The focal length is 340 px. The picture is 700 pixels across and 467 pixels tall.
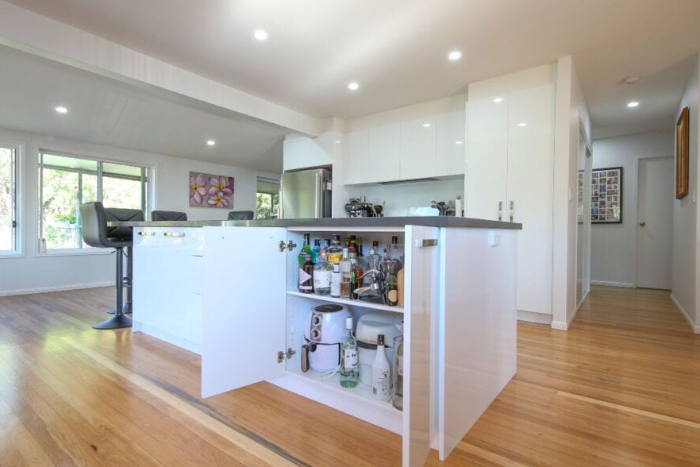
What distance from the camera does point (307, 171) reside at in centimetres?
478

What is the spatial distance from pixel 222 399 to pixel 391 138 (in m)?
3.50

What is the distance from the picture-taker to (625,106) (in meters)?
4.20

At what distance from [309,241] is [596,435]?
1453 mm

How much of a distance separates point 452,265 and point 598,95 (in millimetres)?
3912

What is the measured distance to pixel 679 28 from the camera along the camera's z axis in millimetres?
2616

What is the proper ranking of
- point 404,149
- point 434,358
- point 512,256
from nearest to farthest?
point 434,358
point 512,256
point 404,149

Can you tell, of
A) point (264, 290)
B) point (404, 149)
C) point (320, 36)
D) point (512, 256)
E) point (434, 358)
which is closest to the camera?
point (434, 358)

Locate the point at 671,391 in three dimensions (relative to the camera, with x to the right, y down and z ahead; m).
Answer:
(1.64, 0.81, 1.84)

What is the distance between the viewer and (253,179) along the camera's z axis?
23.4 ft

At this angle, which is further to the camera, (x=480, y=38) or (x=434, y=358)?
(x=480, y=38)

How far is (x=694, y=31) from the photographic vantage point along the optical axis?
2.65 meters

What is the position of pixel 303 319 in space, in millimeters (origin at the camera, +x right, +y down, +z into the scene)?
(-242, 438, 1741)

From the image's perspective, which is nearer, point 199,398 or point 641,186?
point 199,398

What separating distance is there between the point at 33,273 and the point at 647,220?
873cm

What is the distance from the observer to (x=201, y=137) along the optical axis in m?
5.13

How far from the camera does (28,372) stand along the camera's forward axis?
1873 millimetres

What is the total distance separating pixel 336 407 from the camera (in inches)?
61.4

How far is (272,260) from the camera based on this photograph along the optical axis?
1594 mm

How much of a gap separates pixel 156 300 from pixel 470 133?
127 inches

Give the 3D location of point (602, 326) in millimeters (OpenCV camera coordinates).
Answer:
(2222, 813, 3138)

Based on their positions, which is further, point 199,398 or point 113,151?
point 113,151

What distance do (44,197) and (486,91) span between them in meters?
5.79
